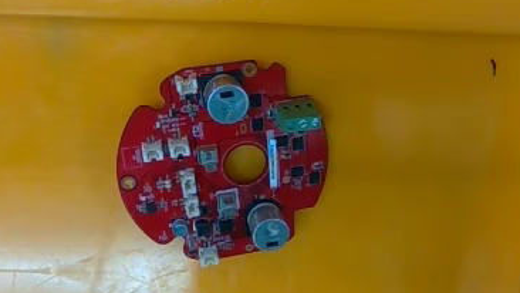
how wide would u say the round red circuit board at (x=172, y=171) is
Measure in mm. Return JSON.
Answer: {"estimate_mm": 90}
